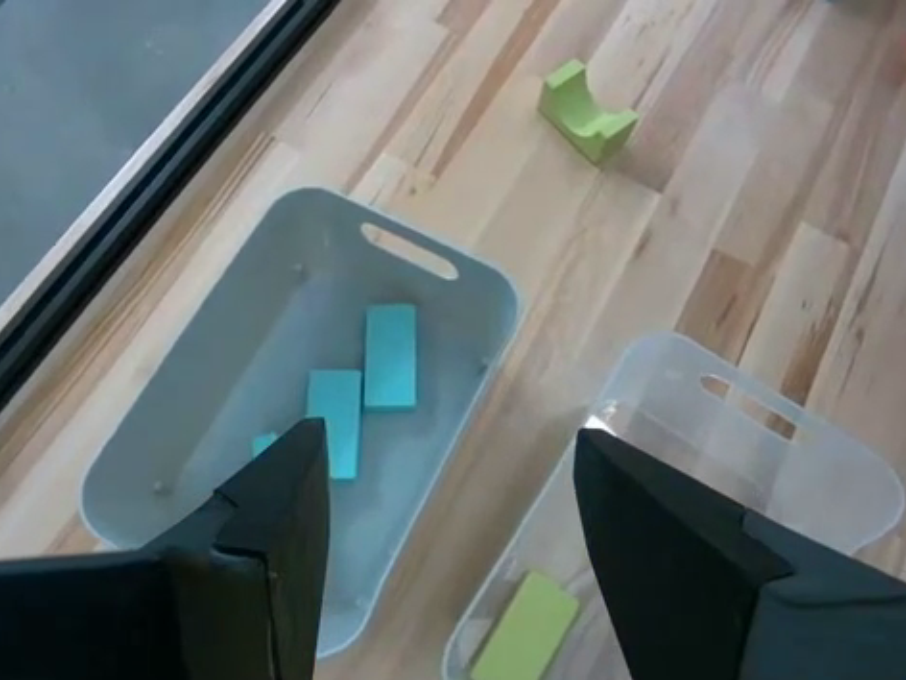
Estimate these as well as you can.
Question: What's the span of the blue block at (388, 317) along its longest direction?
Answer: It comes to about 0.062 metres.

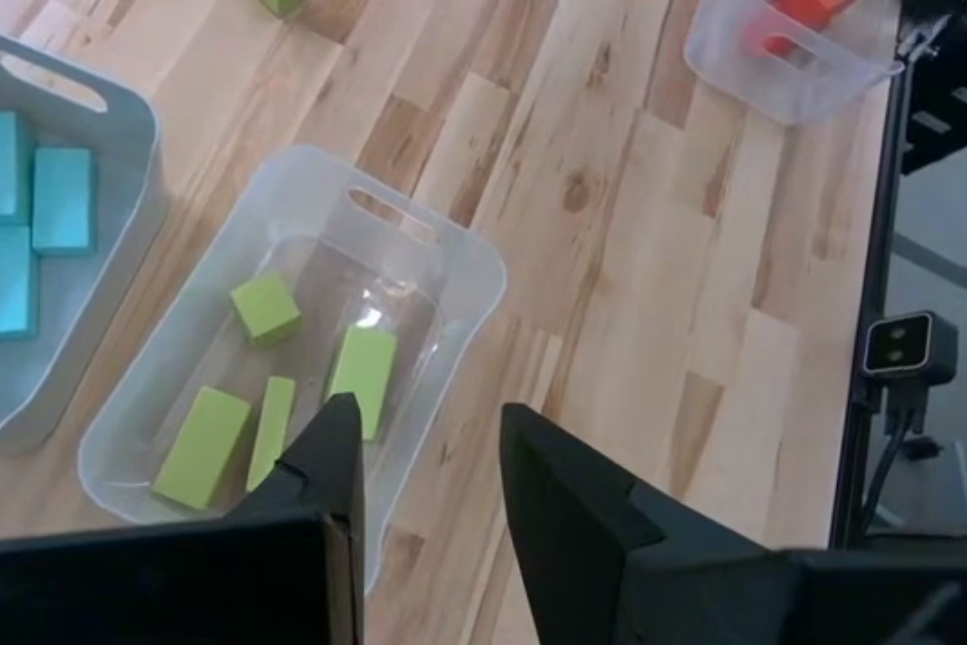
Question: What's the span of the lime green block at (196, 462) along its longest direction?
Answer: It comes to about 0.060 metres.

